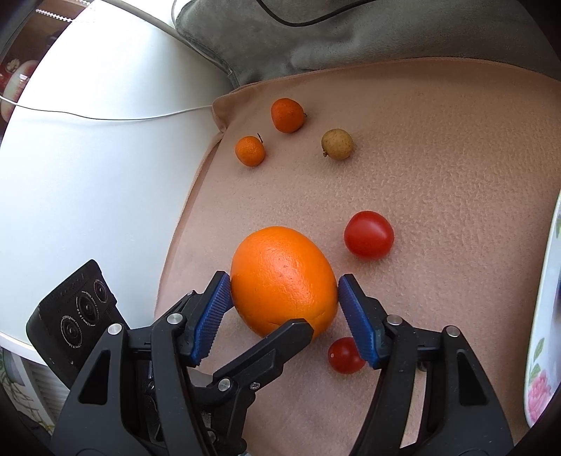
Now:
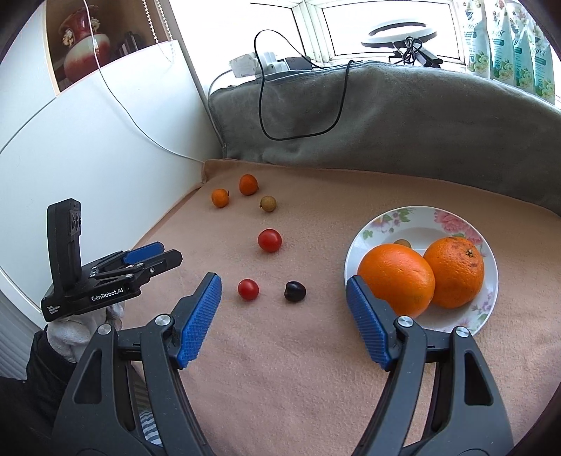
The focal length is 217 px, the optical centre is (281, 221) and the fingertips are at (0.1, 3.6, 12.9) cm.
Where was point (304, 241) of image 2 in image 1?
[437, 227]
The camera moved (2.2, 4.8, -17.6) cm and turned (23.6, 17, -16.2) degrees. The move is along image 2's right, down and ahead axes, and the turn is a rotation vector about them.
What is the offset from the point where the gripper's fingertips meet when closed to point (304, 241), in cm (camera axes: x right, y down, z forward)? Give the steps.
In image 1: (437, 227)
Lens distortion: noticeable, but triangulation still works here
Corrected for the turn = (437, 227) rotated by (-23.6, -17, 16.2) degrees = (348, 350)
Disparity in y = 350 − 241 = 109 px
Pixels from centre = 350 − 221 = 129 px
Depth = (focal length × move down − pixels from centre × move ahead) ÷ disparity = (217 × 4.8 − 129 × (-17.6)) ÷ 109 = (1041.6 − (-2270.4)) ÷ 109 = 3312 ÷ 109 = 30.4 cm
Right of the camera = (x − centre x) × depth ÷ focal length = (304 − 281) × 30.4 ÷ 217 = 3.2 cm
Down from the camera = (y − centre y) × depth ÷ focal length = (241 − 221) × 30.4 ÷ 217 = 2.8 cm
Offset = (right, down, depth) − fingertips = (3.2, 2.8, 30.4) − (0.1, 3.6, 12.9) = (3.1, -0.8, 17.5) cm
Between the fingers? no
